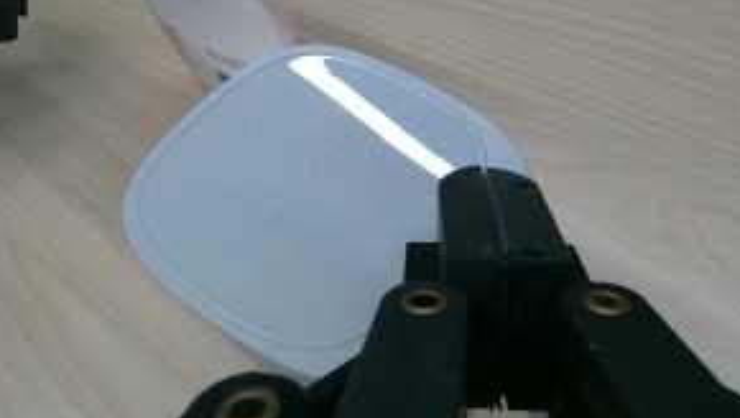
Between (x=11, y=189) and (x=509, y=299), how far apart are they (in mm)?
332

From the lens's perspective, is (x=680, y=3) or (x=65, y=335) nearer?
(x=65, y=335)

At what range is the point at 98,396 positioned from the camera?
246 millimetres

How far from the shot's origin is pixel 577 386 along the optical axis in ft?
0.229

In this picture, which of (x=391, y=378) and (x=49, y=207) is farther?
(x=49, y=207)

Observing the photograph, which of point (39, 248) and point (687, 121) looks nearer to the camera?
point (687, 121)

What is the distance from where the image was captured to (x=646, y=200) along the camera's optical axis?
0.236m

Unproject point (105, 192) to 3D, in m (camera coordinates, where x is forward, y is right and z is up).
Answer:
(0.313, -0.139, 0.009)

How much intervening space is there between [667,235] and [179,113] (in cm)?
27.1

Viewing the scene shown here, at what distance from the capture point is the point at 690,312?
206 mm

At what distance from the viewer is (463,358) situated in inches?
2.45

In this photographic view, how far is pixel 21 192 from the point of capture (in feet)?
1.073

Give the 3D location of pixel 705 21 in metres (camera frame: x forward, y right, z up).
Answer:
(0.288, 0.190, 0.106)

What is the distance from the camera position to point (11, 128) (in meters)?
0.362

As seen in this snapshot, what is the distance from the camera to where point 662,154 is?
0.812ft

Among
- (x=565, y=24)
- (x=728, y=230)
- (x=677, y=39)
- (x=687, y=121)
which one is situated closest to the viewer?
(x=728, y=230)

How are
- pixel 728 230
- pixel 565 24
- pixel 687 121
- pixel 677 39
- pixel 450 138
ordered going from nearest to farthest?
1. pixel 450 138
2. pixel 728 230
3. pixel 687 121
4. pixel 677 39
5. pixel 565 24

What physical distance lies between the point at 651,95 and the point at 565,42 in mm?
61

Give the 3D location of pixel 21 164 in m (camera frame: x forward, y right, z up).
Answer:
(0.340, -0.197, 0.026)

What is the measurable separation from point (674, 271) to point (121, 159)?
28.9 centimetres

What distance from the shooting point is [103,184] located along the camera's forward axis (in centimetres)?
31.7

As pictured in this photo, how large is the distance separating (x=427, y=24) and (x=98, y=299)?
232mm

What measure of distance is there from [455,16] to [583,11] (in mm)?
77
